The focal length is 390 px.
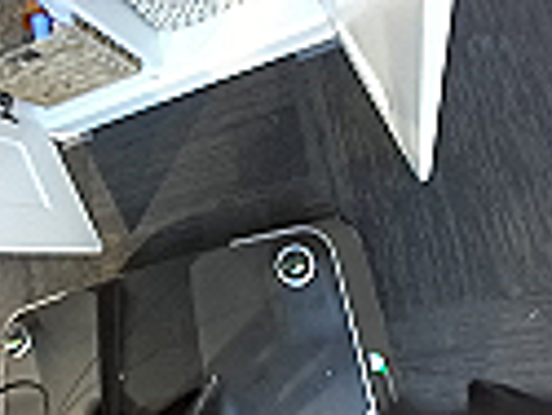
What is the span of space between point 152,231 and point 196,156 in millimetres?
217

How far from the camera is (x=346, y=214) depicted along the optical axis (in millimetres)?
797

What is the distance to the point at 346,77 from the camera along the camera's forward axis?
827mm

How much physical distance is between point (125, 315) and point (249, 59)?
59.3cm

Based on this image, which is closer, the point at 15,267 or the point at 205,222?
the point at 205,222

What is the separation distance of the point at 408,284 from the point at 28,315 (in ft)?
2.344

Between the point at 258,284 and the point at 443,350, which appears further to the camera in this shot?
the point at 443,350

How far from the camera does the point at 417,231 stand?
74.9cm

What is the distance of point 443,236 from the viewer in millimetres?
731

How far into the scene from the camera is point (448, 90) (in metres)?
0.749

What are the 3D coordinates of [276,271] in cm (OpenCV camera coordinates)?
(0.0, 9.2, 55.2)

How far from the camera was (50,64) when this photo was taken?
2.672 ft

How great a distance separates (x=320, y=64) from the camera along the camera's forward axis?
851 mm

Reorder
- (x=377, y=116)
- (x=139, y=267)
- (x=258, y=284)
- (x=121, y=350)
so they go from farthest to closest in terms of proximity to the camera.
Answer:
(x=139, y=267) → (x=377, y=116) → (x=121, y=350) → (x=258, y=284)

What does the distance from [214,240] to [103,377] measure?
1.191 ft

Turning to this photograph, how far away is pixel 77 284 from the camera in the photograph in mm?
1017

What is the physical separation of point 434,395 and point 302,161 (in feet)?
1.734

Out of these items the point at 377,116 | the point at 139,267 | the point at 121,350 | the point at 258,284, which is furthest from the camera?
the point at 139,267

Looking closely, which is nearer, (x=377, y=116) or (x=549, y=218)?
(x=549, y=218)

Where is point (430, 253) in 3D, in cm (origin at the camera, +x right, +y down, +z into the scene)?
(29.8, 8.9, 73.7)

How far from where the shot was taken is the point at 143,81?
0.918m

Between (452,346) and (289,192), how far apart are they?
17.36 inches

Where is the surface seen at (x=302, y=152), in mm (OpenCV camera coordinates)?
(59, -121, 846)
